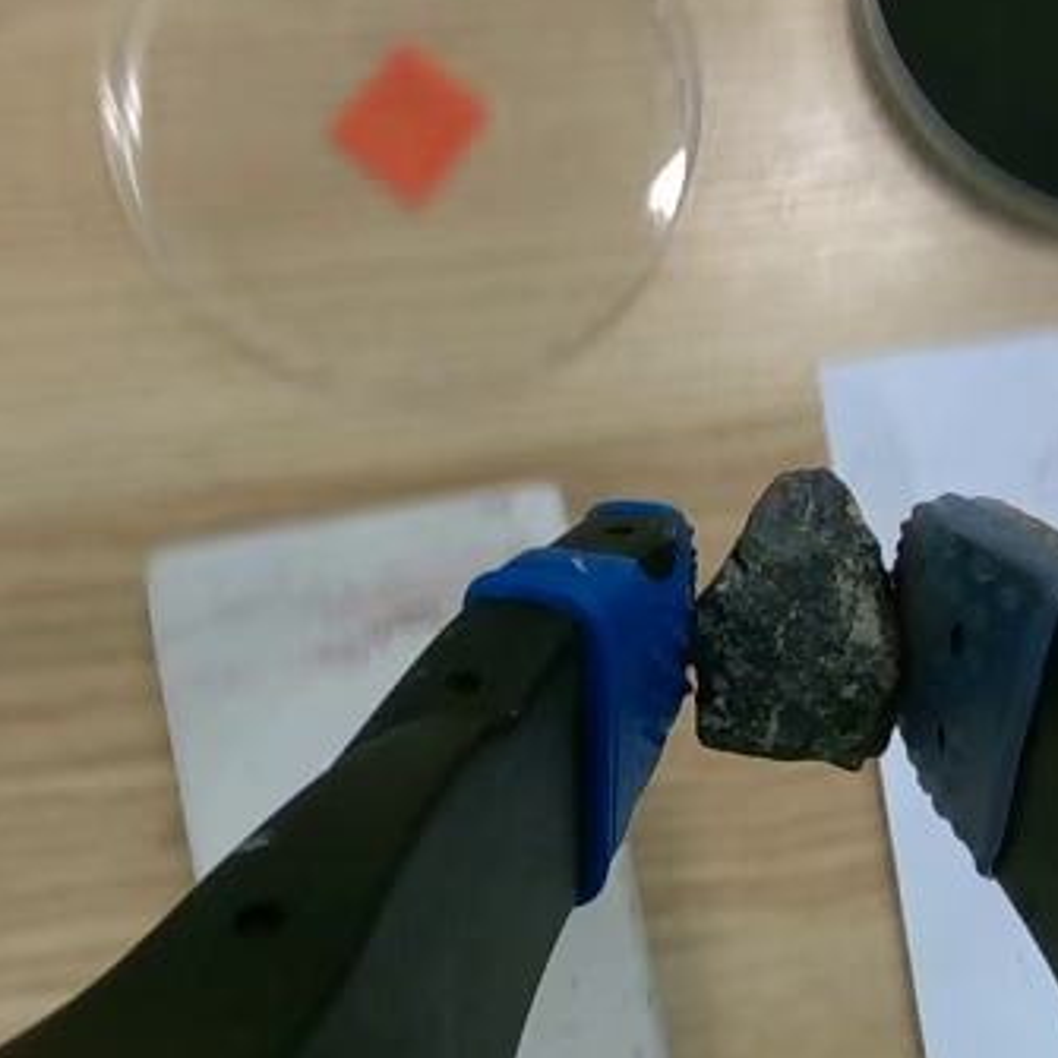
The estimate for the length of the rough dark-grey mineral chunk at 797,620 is 1.2 in.
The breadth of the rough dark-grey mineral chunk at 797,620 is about 0.8 in.
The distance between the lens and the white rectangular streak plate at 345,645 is 6.9 in.
